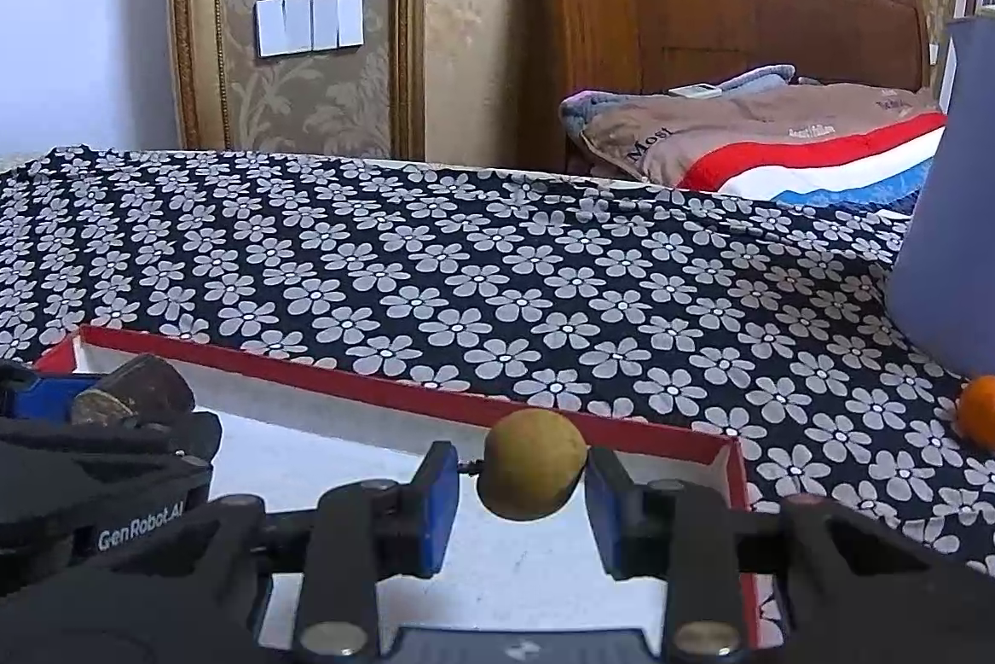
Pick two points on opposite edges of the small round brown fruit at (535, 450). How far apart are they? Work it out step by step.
Physical size: about 2.6 cm
Edges: (524, 520), (543, 408)
Apparent size = sqrt((543 - 524)^2 + (520 - 408)^2) = 114 px
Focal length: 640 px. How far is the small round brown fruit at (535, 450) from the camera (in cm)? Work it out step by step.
Distance from the camera = focal length * physical size / apparent size = 640 * 2.6 / 114 = 14.6 cm
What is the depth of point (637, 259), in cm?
44.1
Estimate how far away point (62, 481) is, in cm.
9.2
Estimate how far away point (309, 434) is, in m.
0.271
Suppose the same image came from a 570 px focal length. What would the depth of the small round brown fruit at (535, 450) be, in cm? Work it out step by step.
Distance from the camera = focal length * physical size / apparent size = 570 * 2.6 / 114 = 13.0 cm
